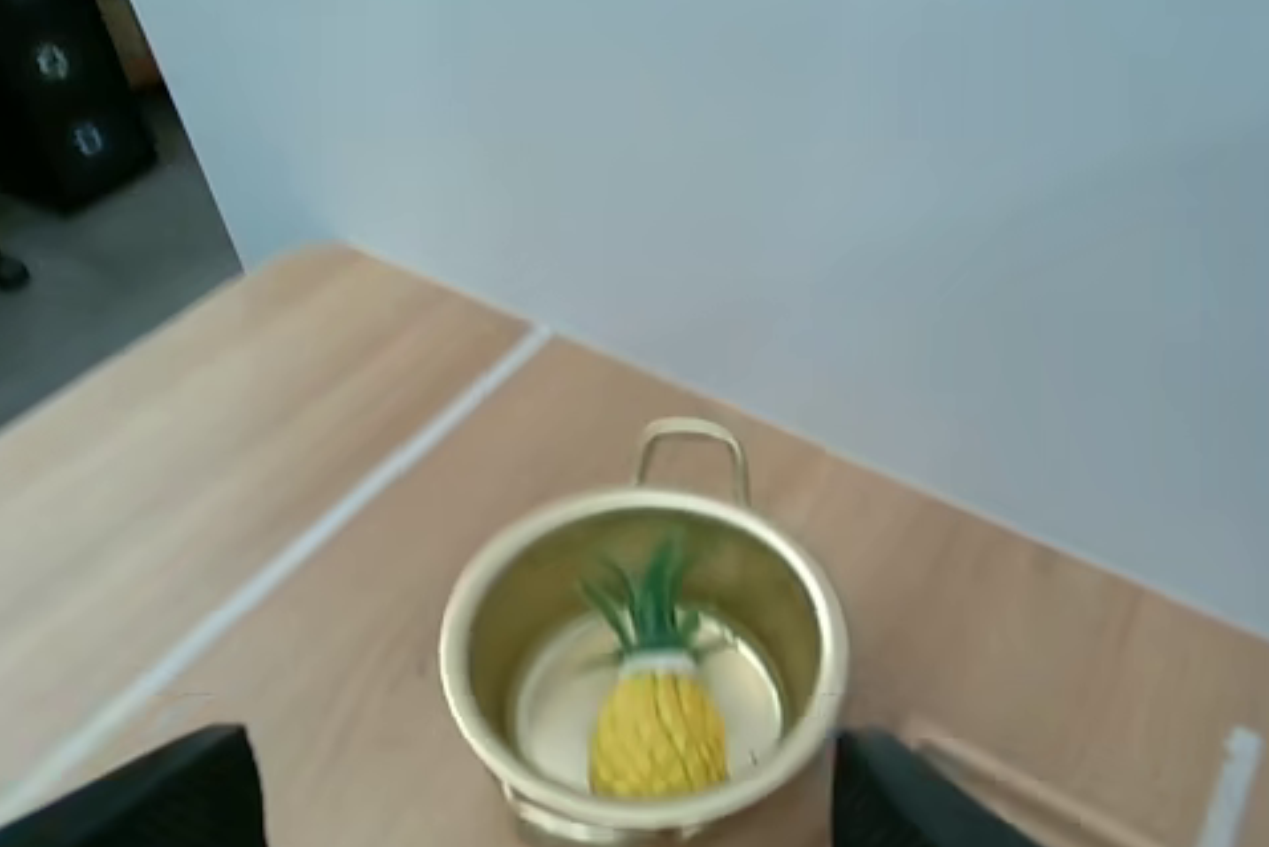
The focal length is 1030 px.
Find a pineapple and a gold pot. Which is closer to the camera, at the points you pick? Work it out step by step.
Pineapple: at (659, 742), depth ~ 39.9 cm
Gold pot: at (524, 643), depth ~ 47.4 cm
Compare the depths: 39.9 < 47.4
Answer: pineapple
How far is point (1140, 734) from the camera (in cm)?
46.4
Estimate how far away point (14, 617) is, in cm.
51.8
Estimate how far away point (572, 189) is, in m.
0.57
